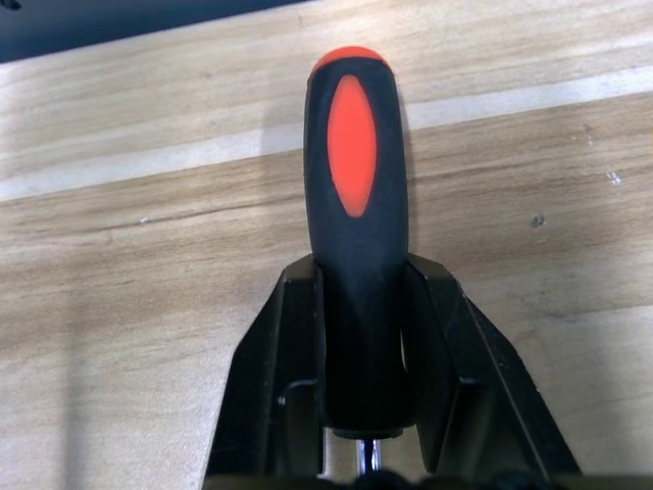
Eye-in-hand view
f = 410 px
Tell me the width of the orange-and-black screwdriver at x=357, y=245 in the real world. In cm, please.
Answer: My estimate is 2.3 cm.
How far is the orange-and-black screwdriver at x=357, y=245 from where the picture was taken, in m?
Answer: 0.090 m or so.
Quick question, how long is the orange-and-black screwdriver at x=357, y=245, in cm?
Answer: My estimate is 9.3 cm.
